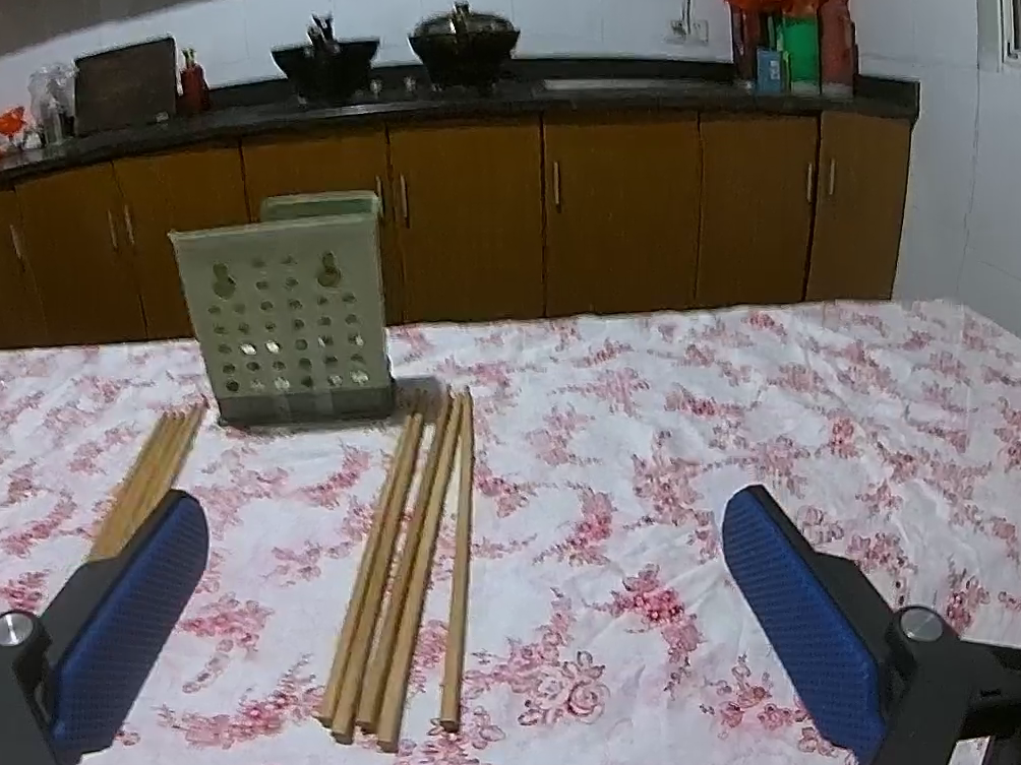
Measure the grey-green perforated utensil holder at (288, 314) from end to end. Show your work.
Physical span ≈ 15.8 cm
Opposite edges: (272, 198), (290, 421)
Apparent span = √((290 − 272)² + (421 − 198)²) = 224 px
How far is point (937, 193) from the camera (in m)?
1.44
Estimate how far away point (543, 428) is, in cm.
41.1
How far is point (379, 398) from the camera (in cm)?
42.9
